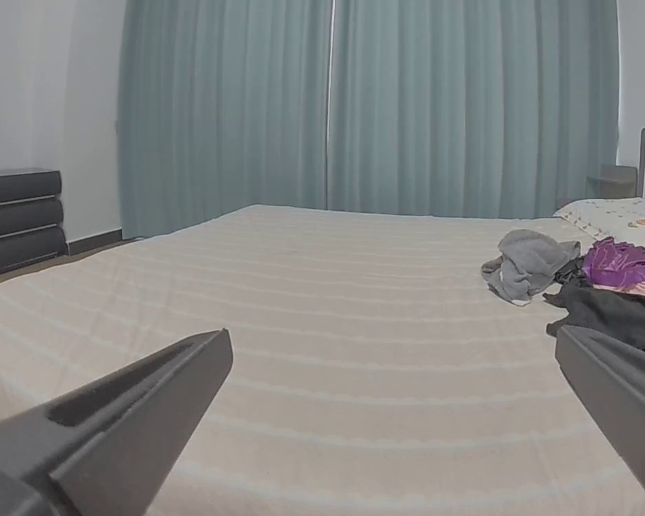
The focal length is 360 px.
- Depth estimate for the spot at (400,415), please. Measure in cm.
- 43.7 centimeters
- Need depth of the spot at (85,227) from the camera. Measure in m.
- 2.326 meters
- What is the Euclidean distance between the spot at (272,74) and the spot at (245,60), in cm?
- 21.3 centimeters
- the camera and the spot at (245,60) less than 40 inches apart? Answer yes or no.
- no
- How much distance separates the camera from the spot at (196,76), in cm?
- 205.1 centimeters
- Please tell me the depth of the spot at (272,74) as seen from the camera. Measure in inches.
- 74.8 inches
